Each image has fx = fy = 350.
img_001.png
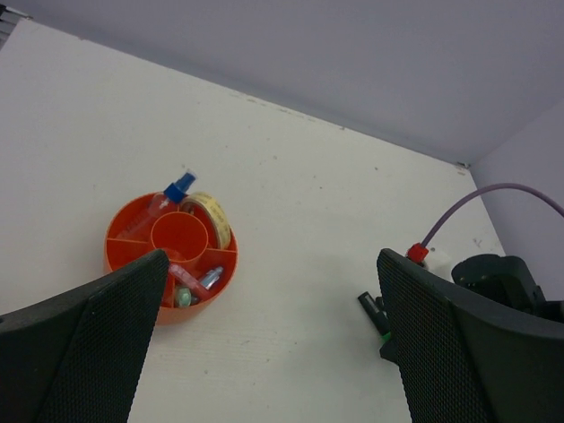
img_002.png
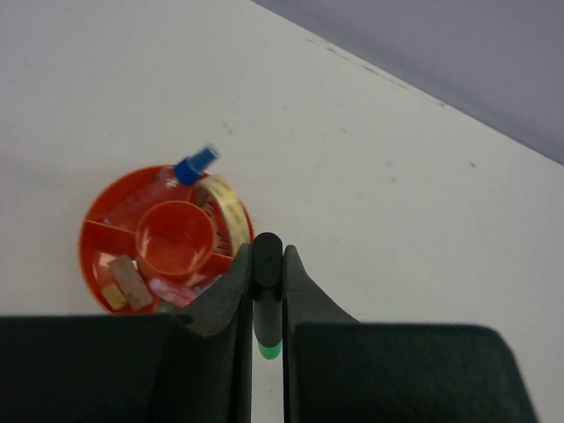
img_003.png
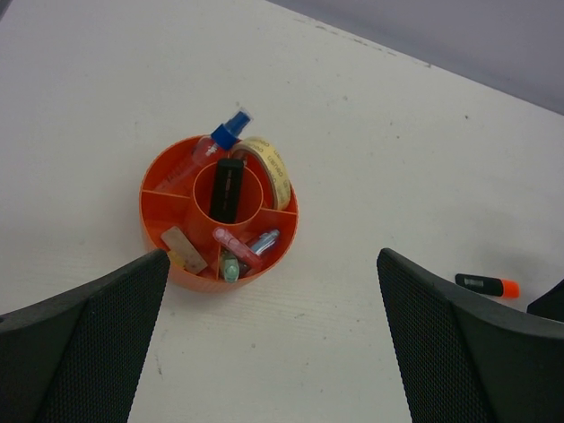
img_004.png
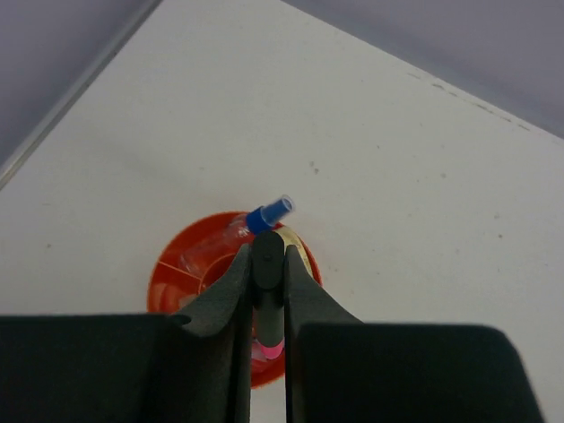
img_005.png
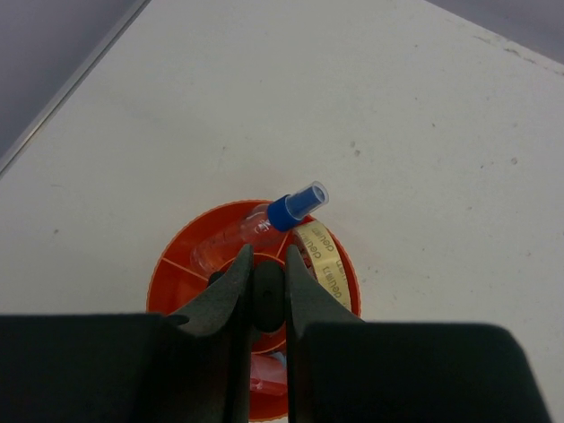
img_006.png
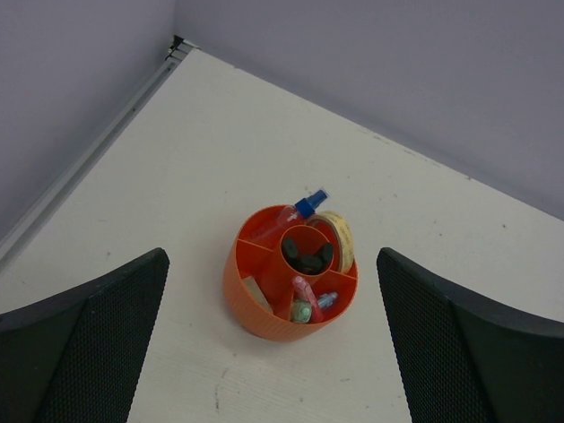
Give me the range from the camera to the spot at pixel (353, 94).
Maybe 733 mm.
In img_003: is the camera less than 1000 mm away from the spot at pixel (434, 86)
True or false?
True
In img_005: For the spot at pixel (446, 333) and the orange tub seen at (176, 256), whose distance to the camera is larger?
The orange tub seen at (176, 256) sits farther back.
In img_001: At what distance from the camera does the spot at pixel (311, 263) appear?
Looks like 593 mm.
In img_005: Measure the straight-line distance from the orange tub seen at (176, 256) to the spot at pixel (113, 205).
Best guess: 136 mm.
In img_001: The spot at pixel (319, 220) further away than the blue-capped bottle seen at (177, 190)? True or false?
True
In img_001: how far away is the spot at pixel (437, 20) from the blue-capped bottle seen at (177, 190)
About 610 mm apart.
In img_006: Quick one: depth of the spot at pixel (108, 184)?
473 mm, roughly.
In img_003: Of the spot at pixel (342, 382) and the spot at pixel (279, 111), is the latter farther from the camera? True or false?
True
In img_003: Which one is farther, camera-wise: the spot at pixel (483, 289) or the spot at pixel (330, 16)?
The spot at pixel (330, 16) is deeper.
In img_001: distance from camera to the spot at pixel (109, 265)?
About 369 mm.
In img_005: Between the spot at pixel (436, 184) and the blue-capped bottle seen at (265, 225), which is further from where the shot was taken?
It's the spot at pixel (436, 184).
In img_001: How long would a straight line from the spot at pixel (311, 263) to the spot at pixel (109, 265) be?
Just about 324 mm.
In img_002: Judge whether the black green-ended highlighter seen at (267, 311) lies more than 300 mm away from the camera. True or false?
False
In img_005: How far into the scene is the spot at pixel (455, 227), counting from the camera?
That's 359 mm.
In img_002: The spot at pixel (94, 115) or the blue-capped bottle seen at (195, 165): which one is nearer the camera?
The blue-capped bottle seen at (195, 165) is nearer the lens.
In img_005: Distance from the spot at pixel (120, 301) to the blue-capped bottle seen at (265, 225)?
About 176 mm, straight-line.
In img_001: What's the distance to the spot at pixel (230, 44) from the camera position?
695 mm from the camera.
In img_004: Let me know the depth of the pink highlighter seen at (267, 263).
It's roughly 122 mm from the lens.
